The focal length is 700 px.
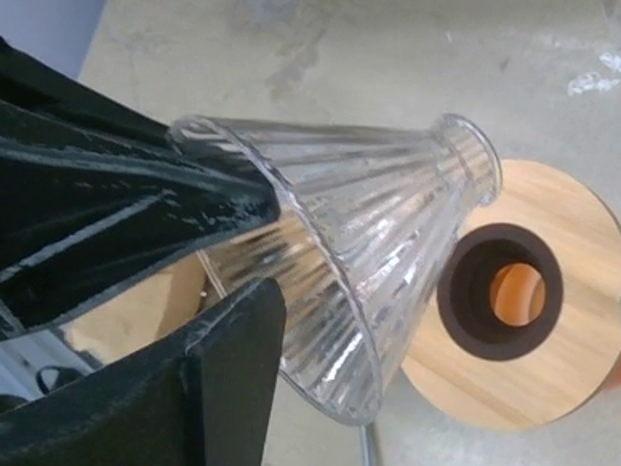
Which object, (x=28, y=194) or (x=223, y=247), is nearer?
(x=28, y=194)

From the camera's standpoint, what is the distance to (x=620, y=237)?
267 mm

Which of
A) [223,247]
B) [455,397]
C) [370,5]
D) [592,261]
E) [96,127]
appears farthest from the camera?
[370,5]

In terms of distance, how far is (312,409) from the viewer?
0.54 meters

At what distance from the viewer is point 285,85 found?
1.961 feet

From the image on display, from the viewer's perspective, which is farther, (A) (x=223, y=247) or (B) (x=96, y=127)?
(A) (x=223, y=247)

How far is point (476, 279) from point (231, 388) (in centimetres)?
22.0

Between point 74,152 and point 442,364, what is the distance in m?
0.19

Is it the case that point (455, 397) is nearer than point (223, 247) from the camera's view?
No

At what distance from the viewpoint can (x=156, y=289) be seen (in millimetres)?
361

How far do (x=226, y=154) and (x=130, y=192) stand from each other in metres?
0.03

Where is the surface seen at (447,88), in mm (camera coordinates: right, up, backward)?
(99, 104, -496)

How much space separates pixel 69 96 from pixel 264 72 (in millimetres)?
425

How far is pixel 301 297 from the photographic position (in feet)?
0.70

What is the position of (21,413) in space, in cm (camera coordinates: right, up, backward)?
(-3.4, -2.2, -9.2)

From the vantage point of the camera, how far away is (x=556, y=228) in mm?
285

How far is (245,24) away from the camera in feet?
2.10

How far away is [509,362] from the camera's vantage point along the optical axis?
29.1 centimetres

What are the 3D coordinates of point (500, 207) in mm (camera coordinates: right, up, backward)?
(85, 12, -304)

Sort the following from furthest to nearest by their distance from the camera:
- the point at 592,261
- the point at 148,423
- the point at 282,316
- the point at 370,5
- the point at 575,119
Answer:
the point at 370,5 → the point at 575,119 → the point at 592,261 → the point at 282,316 → the point at 148,423

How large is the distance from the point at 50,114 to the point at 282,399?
0.40 meters

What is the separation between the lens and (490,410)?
294 millimetres

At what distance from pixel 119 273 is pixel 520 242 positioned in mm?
165
